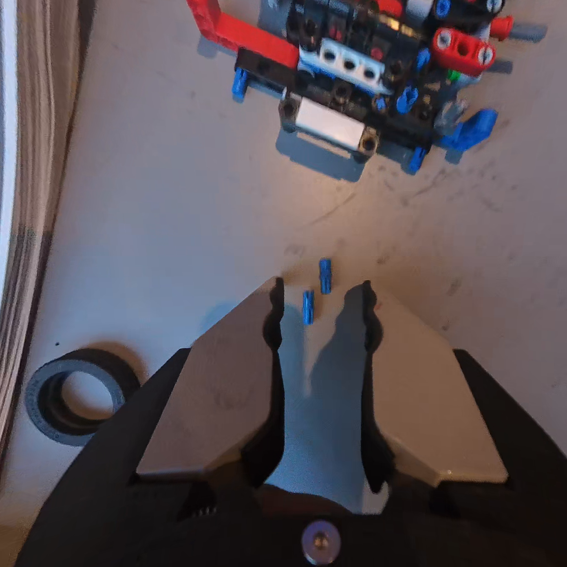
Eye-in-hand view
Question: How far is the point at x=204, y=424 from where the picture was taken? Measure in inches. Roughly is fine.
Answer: 3 in

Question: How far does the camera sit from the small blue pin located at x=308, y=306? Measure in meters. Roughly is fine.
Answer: 0.15 m

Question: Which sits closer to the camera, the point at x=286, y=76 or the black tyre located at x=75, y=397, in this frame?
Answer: The point at x=286, y=76

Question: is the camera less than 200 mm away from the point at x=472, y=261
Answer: Yes

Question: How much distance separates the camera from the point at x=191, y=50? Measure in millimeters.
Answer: 149 mm

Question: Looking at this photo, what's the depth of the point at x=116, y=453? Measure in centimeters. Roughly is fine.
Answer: 7 cm

